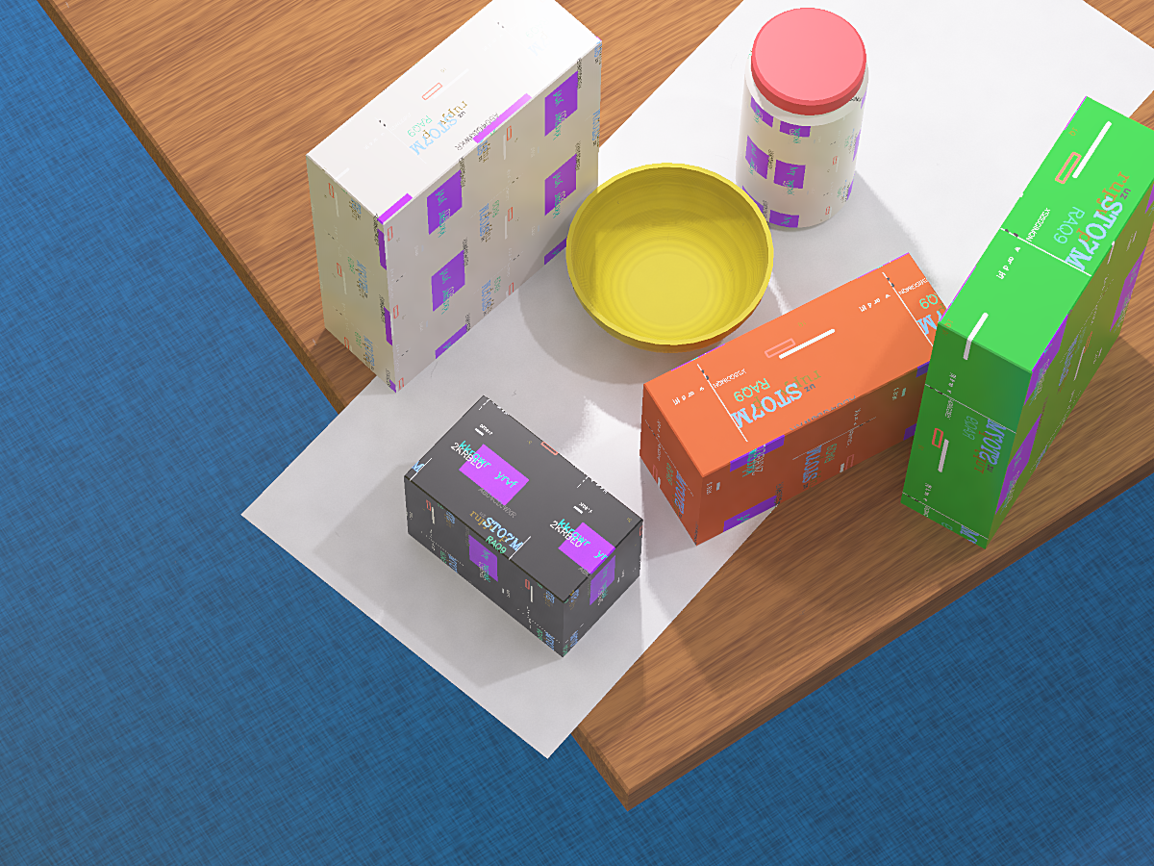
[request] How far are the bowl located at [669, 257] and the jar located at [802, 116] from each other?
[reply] roughly 0.5 feet
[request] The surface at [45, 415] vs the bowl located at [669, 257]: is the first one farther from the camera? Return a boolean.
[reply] true
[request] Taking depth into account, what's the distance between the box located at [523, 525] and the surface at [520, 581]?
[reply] roughly 0.1 feet
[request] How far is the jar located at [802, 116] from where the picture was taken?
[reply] roughly 6.9 feet
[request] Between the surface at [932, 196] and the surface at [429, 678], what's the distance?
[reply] roughly 3.2 feet
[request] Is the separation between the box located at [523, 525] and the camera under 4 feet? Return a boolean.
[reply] false
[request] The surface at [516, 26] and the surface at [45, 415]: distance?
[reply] roughly 4.0 feet
